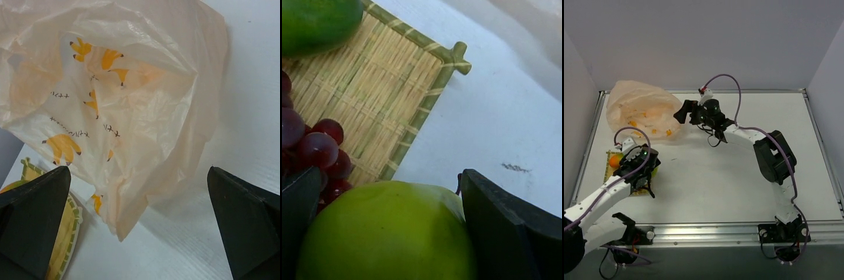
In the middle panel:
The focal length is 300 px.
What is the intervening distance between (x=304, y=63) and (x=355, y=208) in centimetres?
13.8

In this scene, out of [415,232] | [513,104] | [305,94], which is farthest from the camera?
[513,104]

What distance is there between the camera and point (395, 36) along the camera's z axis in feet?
0.701

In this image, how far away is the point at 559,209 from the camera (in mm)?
271

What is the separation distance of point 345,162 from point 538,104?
178mm

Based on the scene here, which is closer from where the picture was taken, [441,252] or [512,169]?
[441,252]

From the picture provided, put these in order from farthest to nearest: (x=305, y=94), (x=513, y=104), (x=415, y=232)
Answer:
1. (x=513, y=104)
2. (x=305, y=94)
3. (x=415, y=232)

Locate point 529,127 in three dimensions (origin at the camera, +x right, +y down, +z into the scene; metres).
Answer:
(0.092, -0.011, 0.262)

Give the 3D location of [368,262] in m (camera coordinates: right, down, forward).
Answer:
(-0.017, 0.038, 0.090)

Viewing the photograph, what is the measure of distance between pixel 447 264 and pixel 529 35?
0.746ft

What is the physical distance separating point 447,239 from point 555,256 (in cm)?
4.7

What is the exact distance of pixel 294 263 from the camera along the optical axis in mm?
106

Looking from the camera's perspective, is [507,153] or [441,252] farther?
[507,153]

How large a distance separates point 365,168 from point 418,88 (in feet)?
0.230

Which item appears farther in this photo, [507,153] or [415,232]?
[507,153]

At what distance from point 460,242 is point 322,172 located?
84mm

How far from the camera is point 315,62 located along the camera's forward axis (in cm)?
20.4

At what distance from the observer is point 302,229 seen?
115mm

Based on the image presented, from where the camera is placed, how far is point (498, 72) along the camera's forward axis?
0.830 ft

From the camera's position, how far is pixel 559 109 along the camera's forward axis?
0.271 m

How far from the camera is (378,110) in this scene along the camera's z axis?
215 millimetres

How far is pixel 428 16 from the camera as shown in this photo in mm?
234

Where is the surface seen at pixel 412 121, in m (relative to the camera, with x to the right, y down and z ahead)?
(-0.007, -0.013, 0.220)
